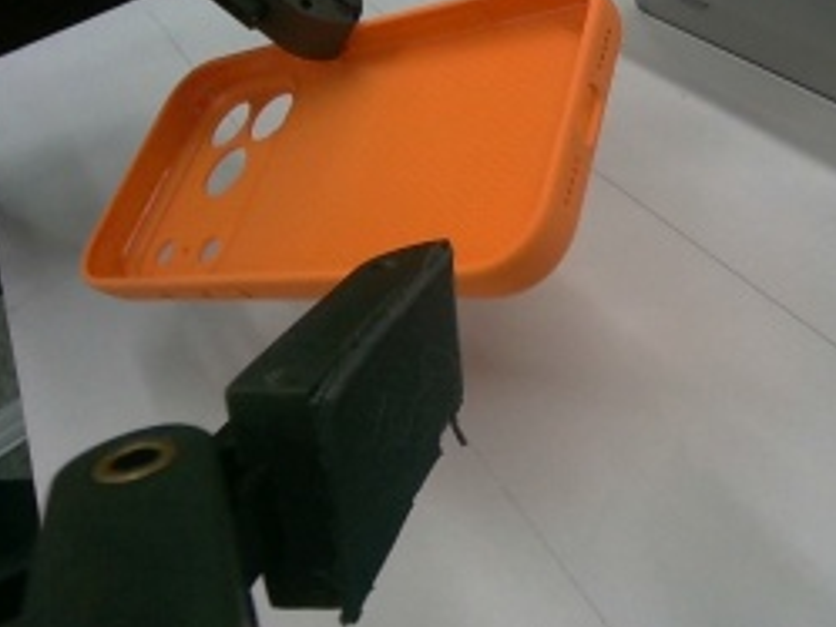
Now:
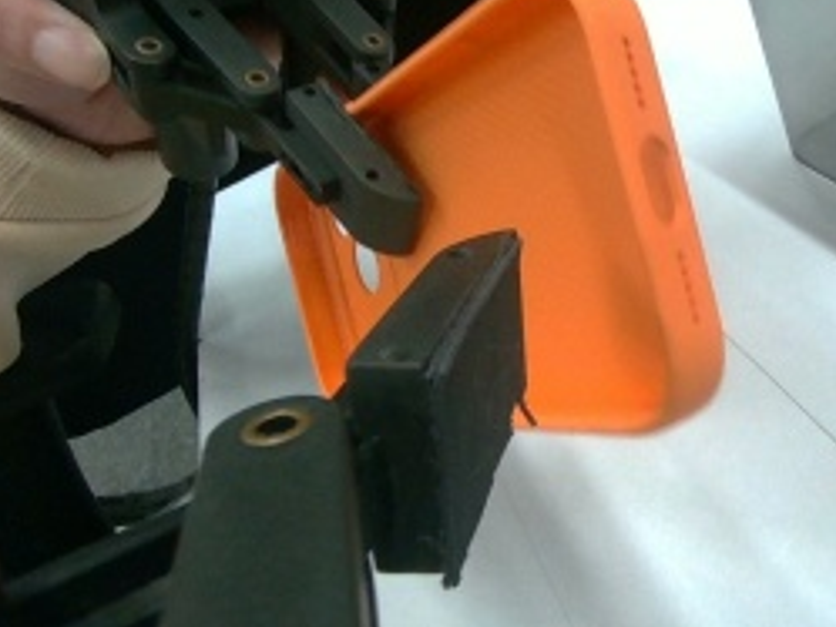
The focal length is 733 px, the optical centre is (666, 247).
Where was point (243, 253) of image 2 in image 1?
[33, 126]
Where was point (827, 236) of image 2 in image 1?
[671, 81]
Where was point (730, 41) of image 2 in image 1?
out of view
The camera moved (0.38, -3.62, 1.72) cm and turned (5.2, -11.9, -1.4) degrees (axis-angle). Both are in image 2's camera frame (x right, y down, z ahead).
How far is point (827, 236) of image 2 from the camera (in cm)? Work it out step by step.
Match in image 1: (671, 81)
Lens distortion: small
Corrected for the turn = (671, 81) rotated by (-5.2, 11.9, 1.4) degrees = (828, 149)
Shift in y = 149 - 236 = -87 px
Pixels from centre = 149 - 247 = -98 px
Depth = (focal length * move down - pixels from centre * move ahead) / shift = (733 * (-3.62) - (-98) * 1.72) / (-87) = (-2653.46 - (-168.56)) / (-87) = -2484.9 / (-87) = 28.6 cm
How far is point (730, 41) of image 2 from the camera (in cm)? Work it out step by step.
Match in image 1: out of view, so can't triangulate
Depth by eye: about 43.0 cm
